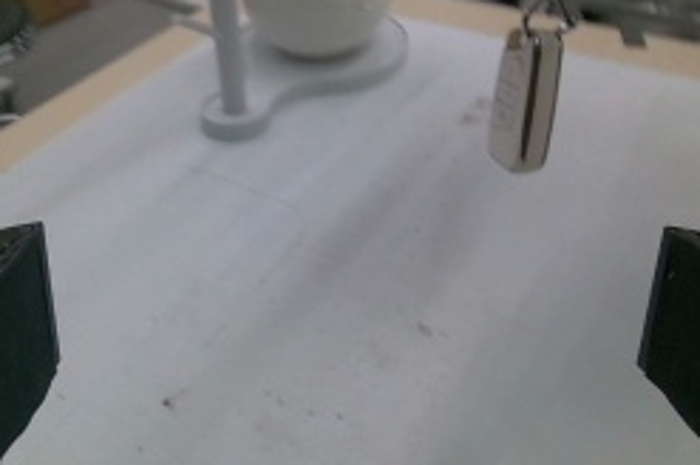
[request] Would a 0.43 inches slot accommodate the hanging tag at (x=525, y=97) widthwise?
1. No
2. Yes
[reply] 1
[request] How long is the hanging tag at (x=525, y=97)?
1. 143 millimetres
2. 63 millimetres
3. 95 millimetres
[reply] 2
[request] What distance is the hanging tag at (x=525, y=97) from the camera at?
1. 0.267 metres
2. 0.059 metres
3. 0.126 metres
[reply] 1
